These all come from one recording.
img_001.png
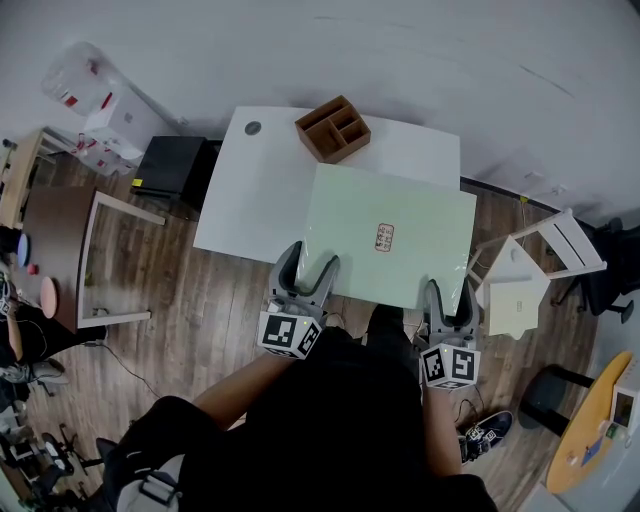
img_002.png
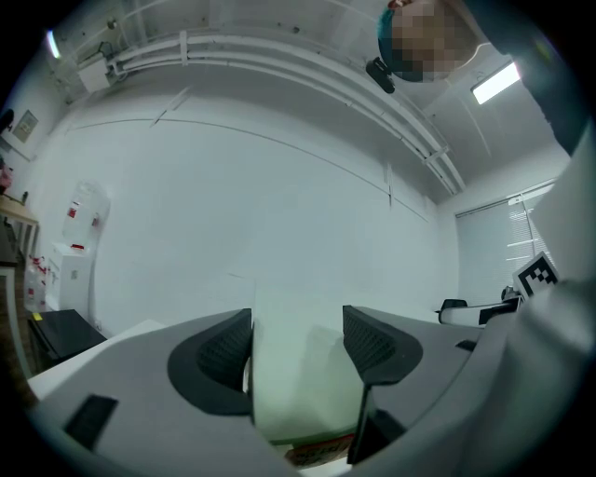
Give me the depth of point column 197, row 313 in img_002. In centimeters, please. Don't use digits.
sixty-seven centimetres
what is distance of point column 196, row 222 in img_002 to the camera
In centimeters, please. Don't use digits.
seventy-seven centimetres
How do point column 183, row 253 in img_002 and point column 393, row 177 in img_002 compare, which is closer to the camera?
point column 183, row 253 in img_002
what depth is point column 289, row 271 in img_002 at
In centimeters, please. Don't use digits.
eighty-nine centimetres
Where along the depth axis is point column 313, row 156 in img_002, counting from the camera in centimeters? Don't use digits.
one hundred thirteen centimetres
